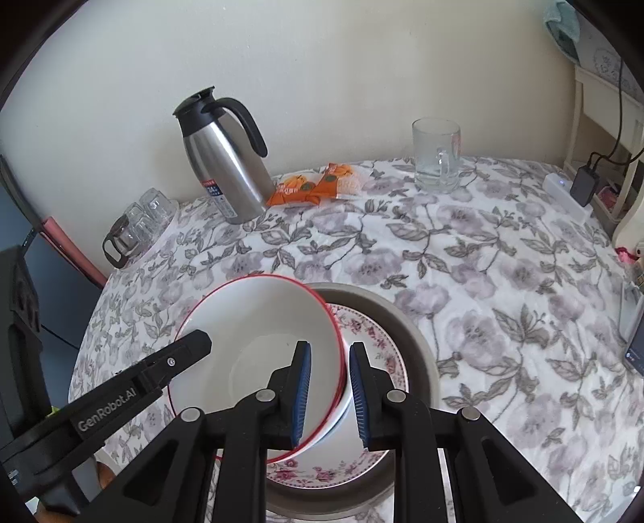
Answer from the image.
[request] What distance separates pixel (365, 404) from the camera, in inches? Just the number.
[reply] 2.9
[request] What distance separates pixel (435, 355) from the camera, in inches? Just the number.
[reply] 9.4
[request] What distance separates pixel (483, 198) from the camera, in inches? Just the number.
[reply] 13.3
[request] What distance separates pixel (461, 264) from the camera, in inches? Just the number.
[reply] 11.2
